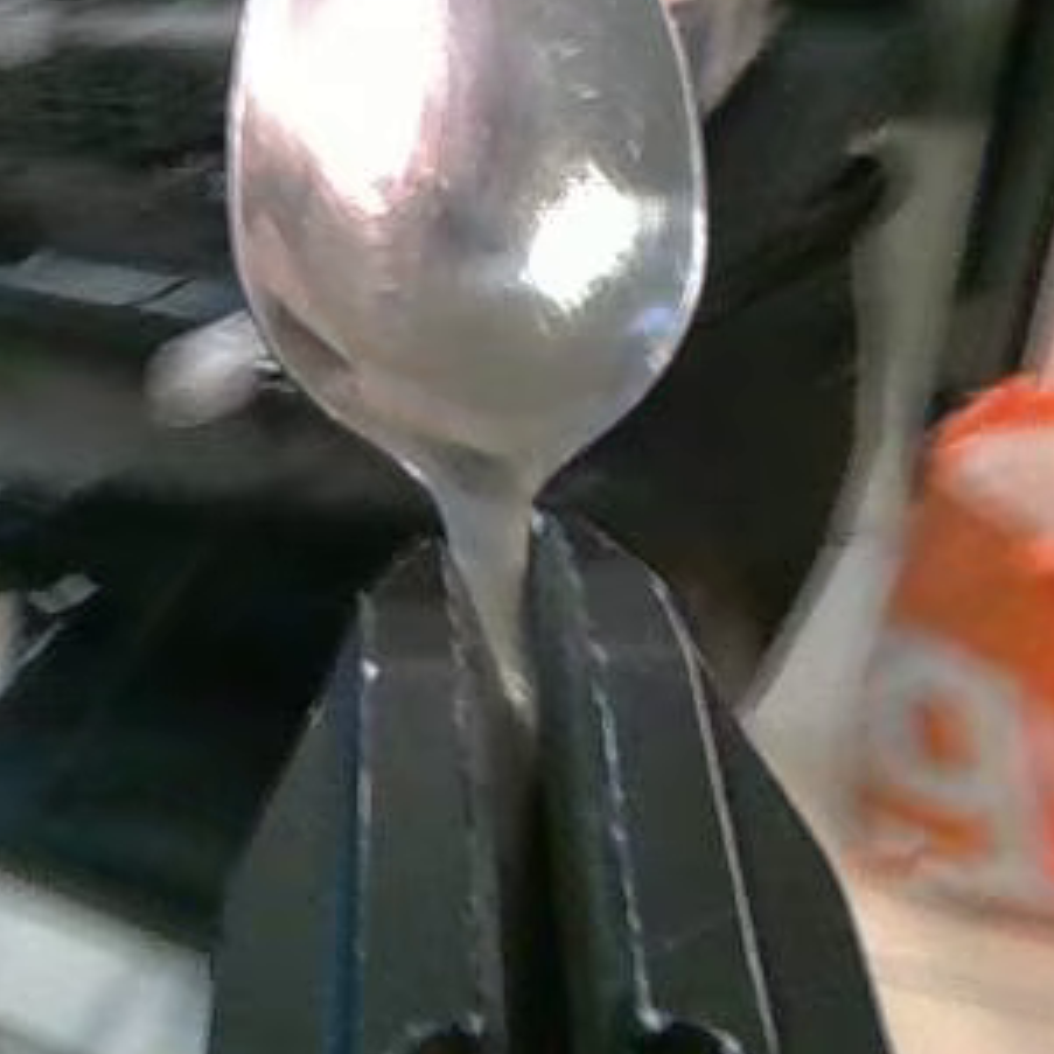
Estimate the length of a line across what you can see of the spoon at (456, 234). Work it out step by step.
Physical size ≈ 4.1 cm
Opposite edges: (232, 234), (702, 234)
Apparent size = 702 - 232 = 470 px
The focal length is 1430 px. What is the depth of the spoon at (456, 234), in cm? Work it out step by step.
Depth = focal length × physical size / apparent size = 1430 × 4.1 / 470 = 12.5 cm
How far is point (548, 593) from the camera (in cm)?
10.3
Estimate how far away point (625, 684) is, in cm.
8.1
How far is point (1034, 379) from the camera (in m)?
1.05
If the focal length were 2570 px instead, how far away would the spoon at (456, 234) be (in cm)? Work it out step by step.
Depth = focal length × physical size / apparent size = 2570 × 4.1 / 470 = 22.4 cm
